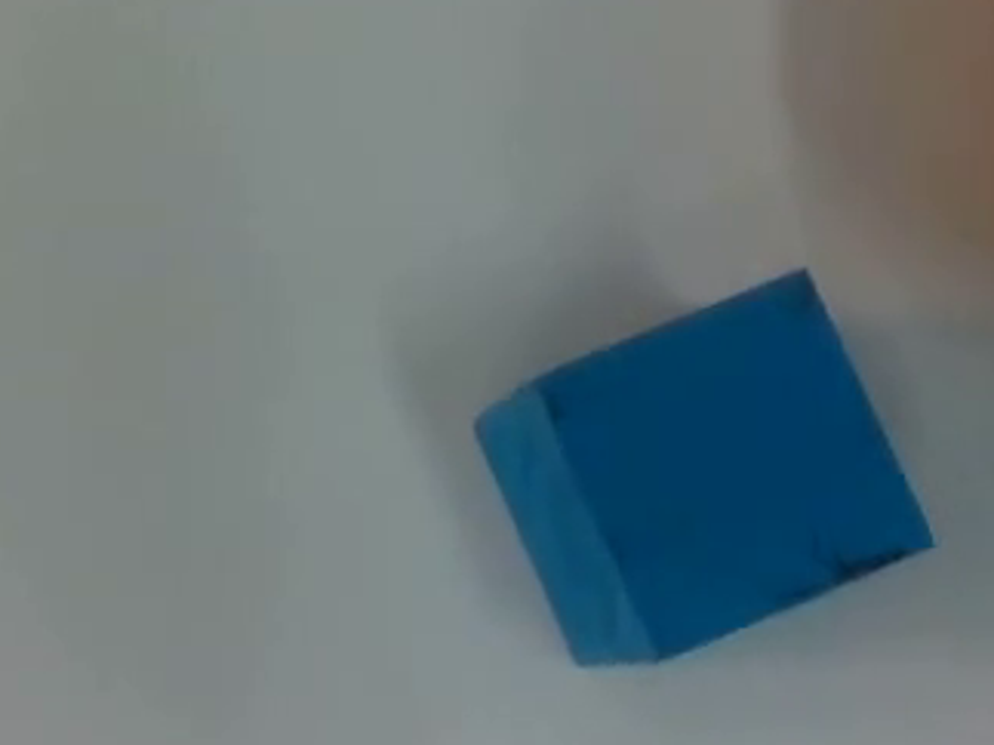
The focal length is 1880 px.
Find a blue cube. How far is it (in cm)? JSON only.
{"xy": [700, 478], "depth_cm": 29.5}
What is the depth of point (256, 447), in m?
0.338
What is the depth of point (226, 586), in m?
0.333
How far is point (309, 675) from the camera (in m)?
0.332
